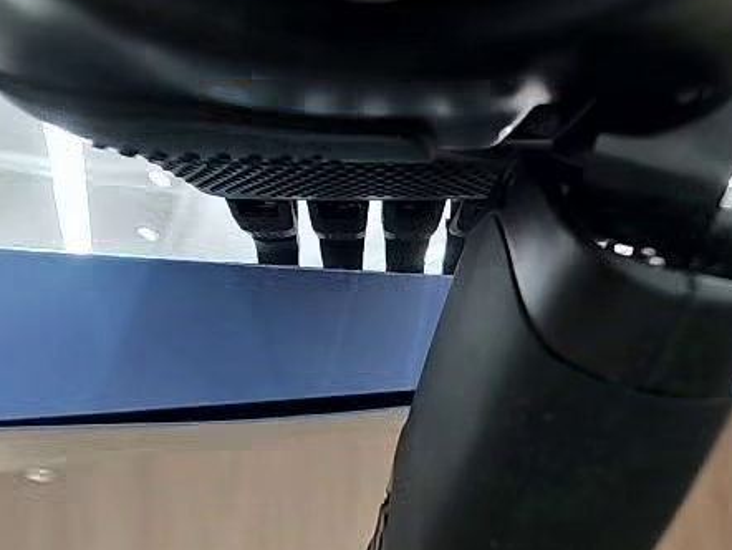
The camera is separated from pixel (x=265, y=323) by 4 inches.
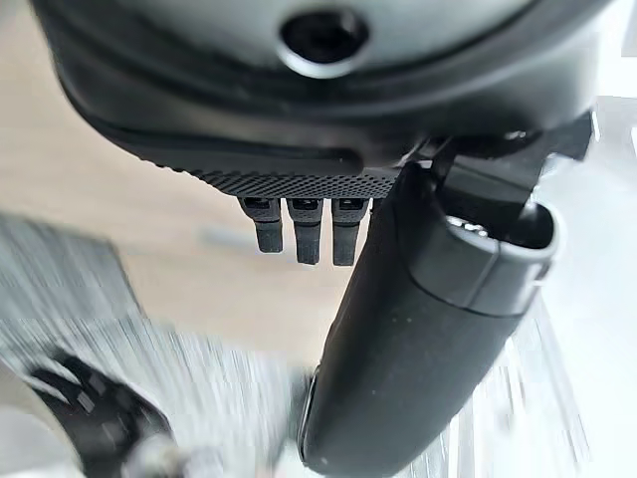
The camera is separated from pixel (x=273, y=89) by 2 inches.
